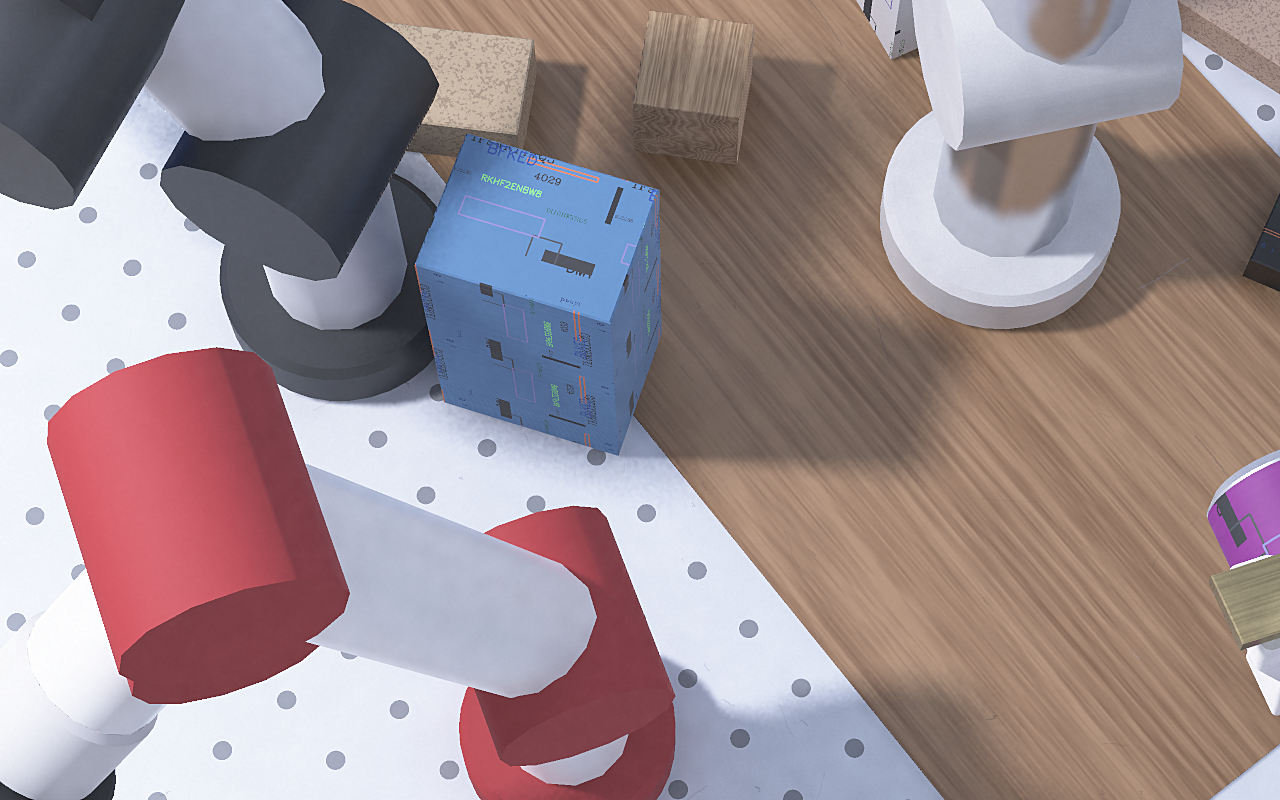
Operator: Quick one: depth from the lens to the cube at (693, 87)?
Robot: It's about 134 cm away.
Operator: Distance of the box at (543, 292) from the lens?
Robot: Roughly 119 cm.
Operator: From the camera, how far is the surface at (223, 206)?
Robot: That's 118 cm.
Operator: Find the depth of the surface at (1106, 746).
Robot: Close to 128 cm.
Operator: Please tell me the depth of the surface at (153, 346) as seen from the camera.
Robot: The depth is 136 cm.
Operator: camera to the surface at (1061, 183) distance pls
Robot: It's 126 cm away.
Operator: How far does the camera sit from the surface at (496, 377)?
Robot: I'd say 129 cm.
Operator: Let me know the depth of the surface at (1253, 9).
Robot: 138 cm.
